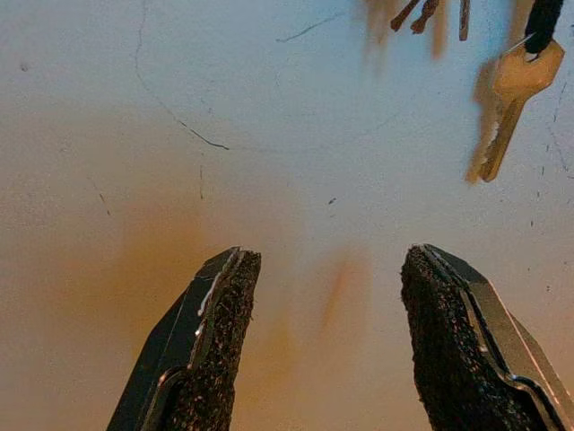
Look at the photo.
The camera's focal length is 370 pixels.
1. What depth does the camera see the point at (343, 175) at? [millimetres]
about 134mm
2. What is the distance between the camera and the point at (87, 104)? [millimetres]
about 103mm
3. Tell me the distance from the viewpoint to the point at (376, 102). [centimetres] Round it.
about 12cm
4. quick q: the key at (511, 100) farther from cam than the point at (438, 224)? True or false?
false
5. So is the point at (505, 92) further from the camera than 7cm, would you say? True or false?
true
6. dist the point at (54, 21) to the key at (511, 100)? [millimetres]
about 146mm
